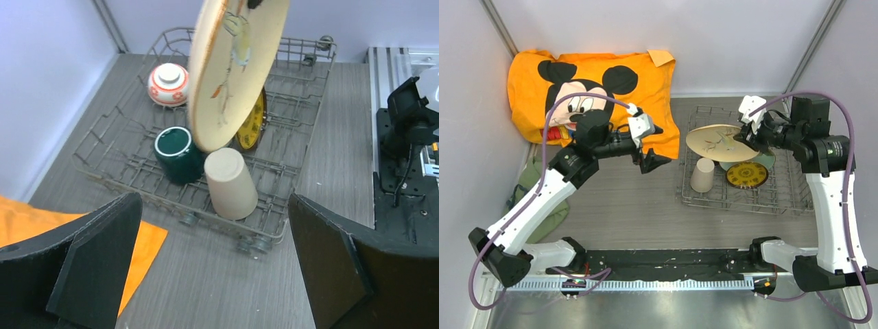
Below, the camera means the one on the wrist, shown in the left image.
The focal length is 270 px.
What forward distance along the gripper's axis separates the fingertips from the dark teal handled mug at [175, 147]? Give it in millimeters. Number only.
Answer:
258
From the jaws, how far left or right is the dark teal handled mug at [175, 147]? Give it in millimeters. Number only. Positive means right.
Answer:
-76
